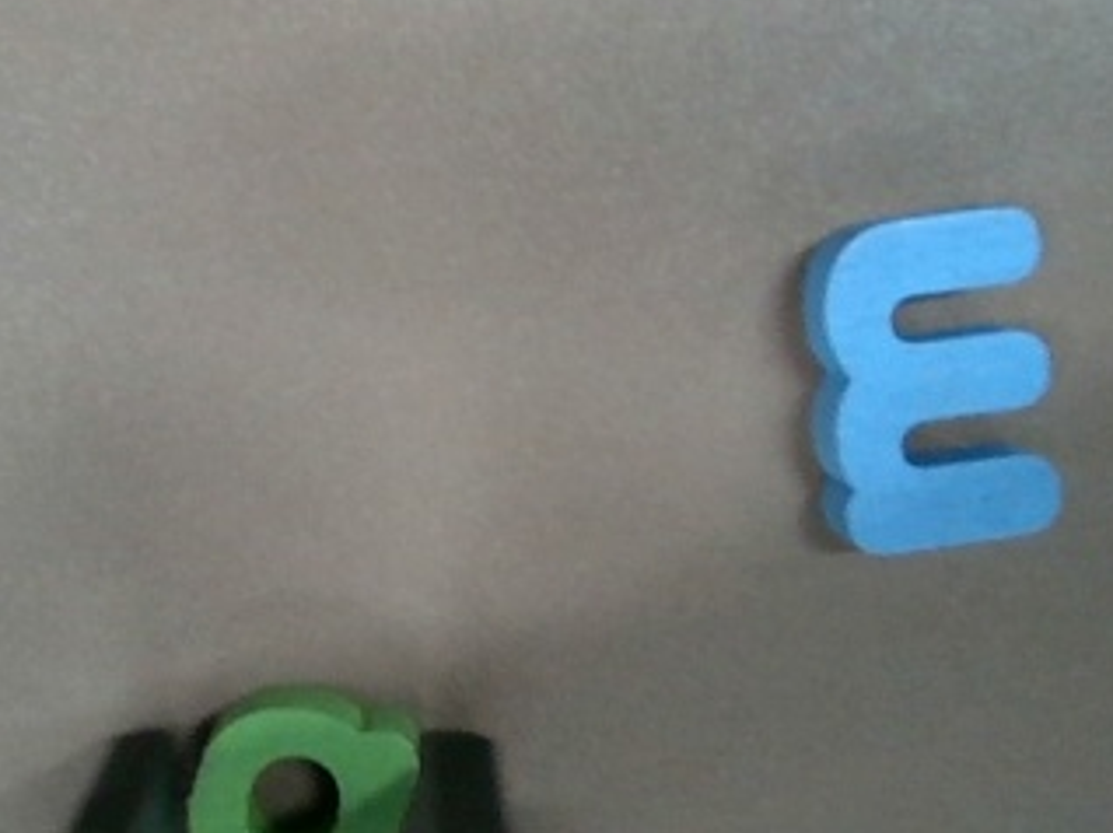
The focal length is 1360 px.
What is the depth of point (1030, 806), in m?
0.157
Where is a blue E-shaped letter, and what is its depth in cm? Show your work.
Position in the image: (894, 502)
Edge pixels: (820, 389), (1047, 372)
Apparent span = √((1047 - 820)² + (389 - 372)²) = 228 px
Physical span ≈ 2.4 cm
Depth = focal length × physical span / apparent span = 1360 × 2.4 / 228 = 14.3 cm
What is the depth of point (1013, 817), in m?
0.157
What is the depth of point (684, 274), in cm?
15.0
